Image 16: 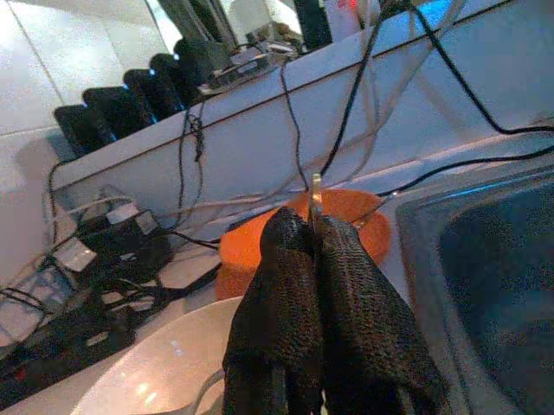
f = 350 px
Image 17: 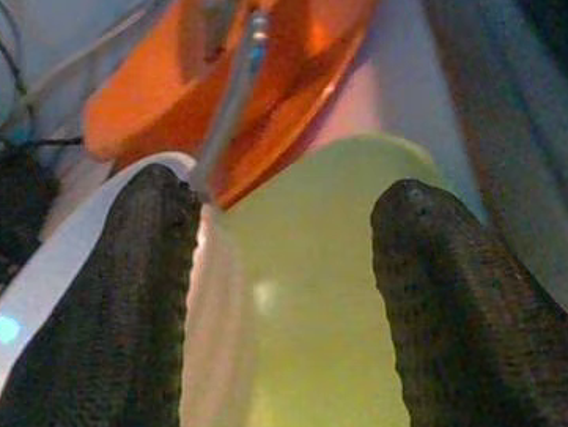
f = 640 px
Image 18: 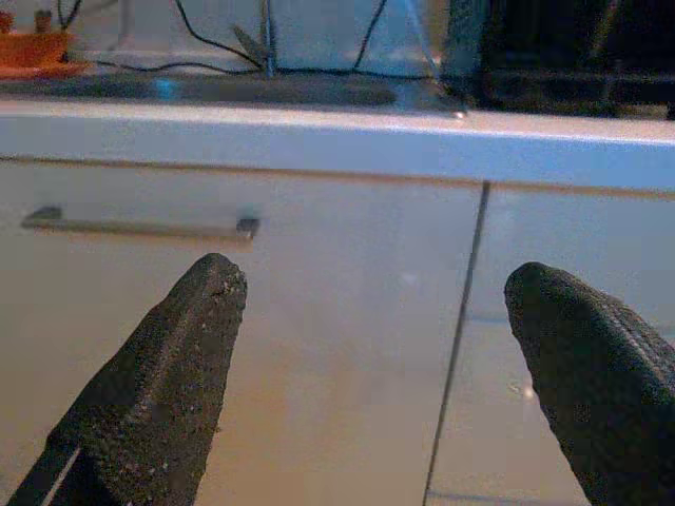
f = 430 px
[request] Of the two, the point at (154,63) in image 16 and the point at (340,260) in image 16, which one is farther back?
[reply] The point at (154,63) in image 16 is the more distant one.
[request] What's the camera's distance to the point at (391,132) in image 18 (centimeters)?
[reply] It's roughly 32 cm from the lens.
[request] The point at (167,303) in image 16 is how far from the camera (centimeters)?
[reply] 48 cm from the camera.
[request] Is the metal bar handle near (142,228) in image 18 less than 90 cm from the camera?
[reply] Yes
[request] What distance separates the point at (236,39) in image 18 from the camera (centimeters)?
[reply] It's 78 cm away.
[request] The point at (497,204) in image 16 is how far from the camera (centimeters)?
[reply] Close to 41 cm.
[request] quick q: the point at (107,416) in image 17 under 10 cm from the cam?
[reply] Yes
